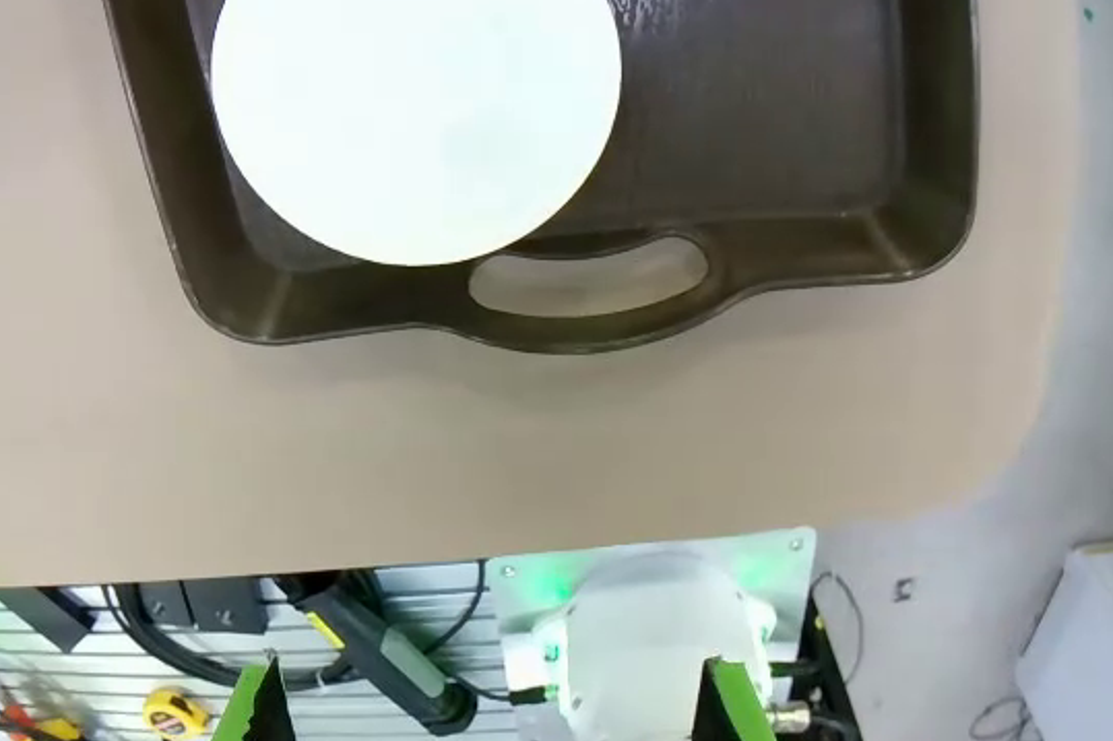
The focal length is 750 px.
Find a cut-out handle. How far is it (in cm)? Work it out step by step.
Location: (587, 281)
Opposite edges: (471, 293), (708, 269)
Size in pixels = √((708 − 471)² + (293 − 269)²) = 238 px
Actual size ≈ 8.5 cm
Distance from the camera = focal length × actual size ÷ size in pixels = 750 × 8.5 ÷ 238 = 26.8 cm
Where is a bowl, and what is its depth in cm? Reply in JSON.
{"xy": [416, 112], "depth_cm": 18.6}
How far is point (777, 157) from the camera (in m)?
0.23
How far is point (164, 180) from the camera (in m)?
0.23
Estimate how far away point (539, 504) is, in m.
0.33
